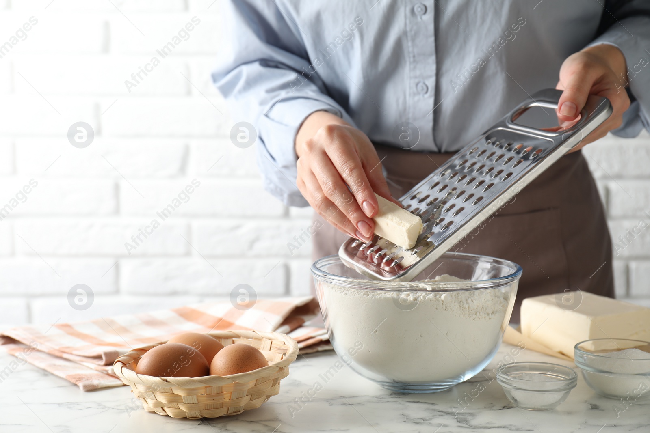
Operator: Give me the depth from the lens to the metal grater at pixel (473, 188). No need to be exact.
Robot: about 0.75 m
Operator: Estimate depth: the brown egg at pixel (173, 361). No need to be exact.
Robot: about 0.70 m
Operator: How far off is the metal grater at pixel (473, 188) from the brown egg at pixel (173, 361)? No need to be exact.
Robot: about 0.29 m
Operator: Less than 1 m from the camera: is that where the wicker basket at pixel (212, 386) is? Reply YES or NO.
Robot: YES
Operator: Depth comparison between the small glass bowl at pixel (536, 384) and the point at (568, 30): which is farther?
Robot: the point at (568, 30)
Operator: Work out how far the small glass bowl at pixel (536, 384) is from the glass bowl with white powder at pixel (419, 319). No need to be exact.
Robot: about 0.11 m
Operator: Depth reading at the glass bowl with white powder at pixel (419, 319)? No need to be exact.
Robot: about 0.71 m
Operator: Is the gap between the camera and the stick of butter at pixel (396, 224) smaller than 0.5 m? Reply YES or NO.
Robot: NO
